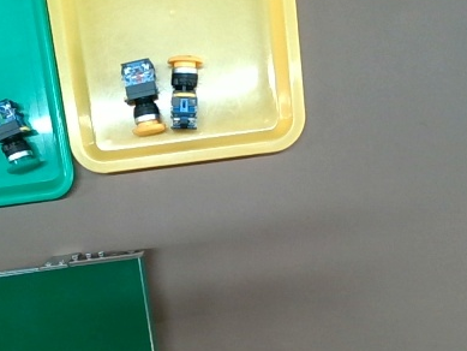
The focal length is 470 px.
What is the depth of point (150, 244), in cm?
56.8
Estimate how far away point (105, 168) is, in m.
0.530
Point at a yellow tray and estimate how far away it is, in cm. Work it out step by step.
Position in the image: (125, 3)
Edges: (56, 59), (296, 38)
Apparent span = √((296 − 56)² + (59 − 38)²) = 241 px
Real span ≈ 26.4 cm
Depth = focal length × real span / apparent span = 470 × 26.4 / 241 = 51.5 cm
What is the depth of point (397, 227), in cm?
55.8
